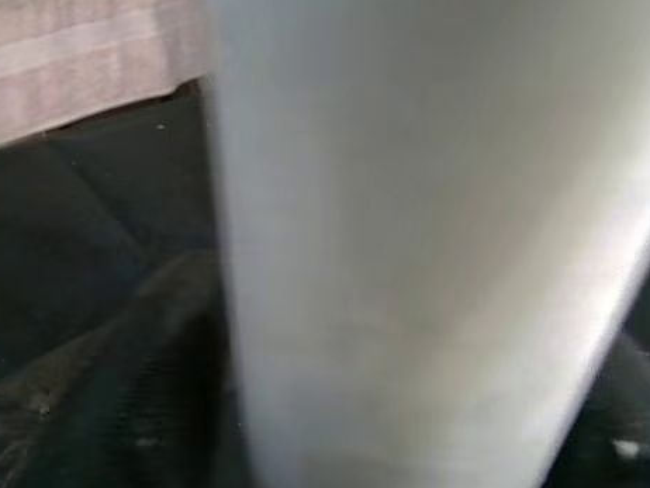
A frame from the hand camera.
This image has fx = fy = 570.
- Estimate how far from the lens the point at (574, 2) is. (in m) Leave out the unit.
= 0.040
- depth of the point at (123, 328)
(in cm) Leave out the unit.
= 6.8
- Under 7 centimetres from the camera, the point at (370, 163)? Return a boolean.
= true
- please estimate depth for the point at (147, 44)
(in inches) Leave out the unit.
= 30.6
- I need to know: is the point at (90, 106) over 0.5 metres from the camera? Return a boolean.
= true
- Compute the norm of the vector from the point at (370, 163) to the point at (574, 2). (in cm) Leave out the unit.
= 1.9
